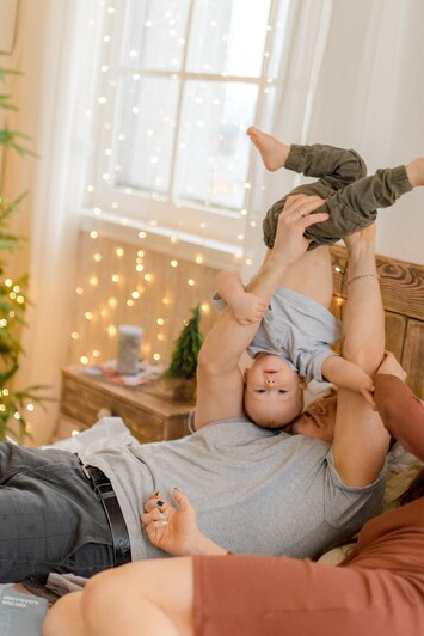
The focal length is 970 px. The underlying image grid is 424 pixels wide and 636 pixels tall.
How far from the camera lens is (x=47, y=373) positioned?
3.67 meters

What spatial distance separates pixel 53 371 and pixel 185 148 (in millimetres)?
978

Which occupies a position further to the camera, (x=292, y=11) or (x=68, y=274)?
(x=68, y=274)

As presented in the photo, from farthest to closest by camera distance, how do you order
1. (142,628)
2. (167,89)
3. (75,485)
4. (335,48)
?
1. (167,89)
2. (335,48)
3. (75,485)
4. (142,628)

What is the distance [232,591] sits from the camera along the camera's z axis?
4.67 ft

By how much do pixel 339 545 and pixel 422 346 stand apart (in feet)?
2.10

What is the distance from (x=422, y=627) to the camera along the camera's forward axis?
4.79 ft

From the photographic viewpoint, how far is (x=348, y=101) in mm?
2560

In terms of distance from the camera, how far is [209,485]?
1.97 meters

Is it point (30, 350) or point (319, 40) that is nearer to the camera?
point (319, 40)

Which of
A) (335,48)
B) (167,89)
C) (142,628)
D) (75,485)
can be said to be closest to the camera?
(142,628)

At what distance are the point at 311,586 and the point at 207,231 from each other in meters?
2.03

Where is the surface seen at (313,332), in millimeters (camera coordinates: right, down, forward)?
(216, 32, 2079)

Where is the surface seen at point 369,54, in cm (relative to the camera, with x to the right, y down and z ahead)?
(41, -68, 252)

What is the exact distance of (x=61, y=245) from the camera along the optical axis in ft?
12.1

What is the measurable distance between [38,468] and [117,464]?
0.16m

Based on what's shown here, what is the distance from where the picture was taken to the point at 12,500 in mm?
1853

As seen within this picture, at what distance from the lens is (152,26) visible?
3.47 metres

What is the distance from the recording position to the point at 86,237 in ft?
12.2

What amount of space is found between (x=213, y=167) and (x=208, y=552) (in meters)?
1.80

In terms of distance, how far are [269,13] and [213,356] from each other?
1.41m

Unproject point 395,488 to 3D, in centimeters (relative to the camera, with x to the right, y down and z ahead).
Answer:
(39, 36, 205)

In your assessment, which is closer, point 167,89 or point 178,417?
point 178,417
